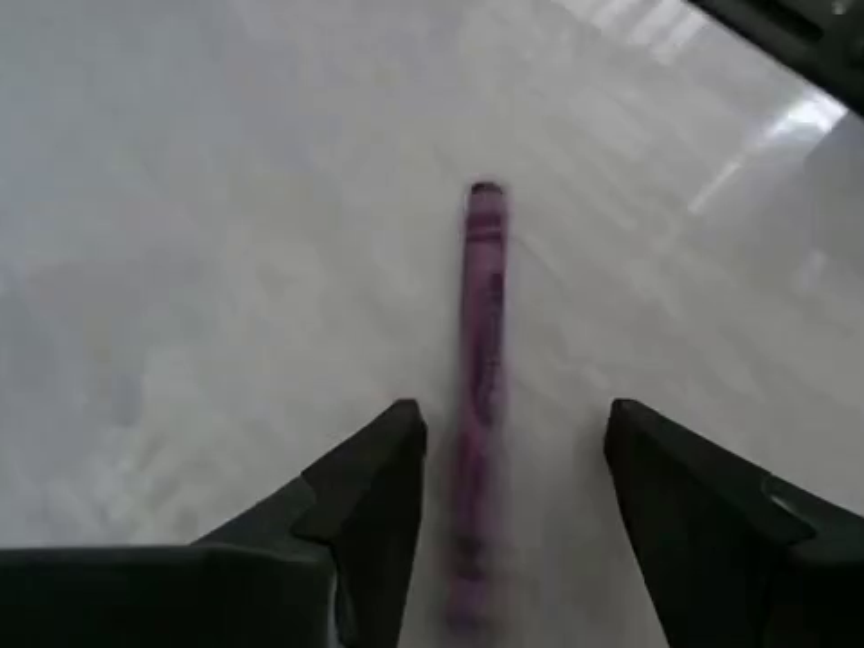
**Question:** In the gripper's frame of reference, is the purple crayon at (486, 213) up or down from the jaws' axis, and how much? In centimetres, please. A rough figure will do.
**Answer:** It's 4cm up in the gripper's frame.

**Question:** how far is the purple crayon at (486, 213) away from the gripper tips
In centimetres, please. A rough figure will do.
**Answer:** It measures 5cm.

